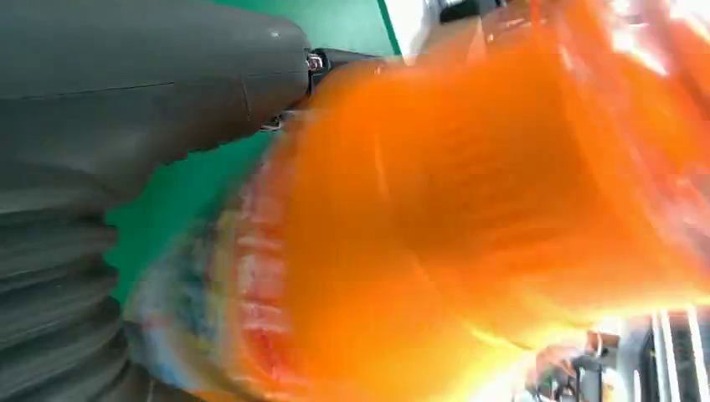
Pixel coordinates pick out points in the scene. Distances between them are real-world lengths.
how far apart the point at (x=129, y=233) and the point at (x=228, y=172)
11.4 centimetres
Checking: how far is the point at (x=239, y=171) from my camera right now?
38.9 centimetres
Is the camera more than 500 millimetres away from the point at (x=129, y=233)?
no
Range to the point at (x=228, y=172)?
37.6 centimetres
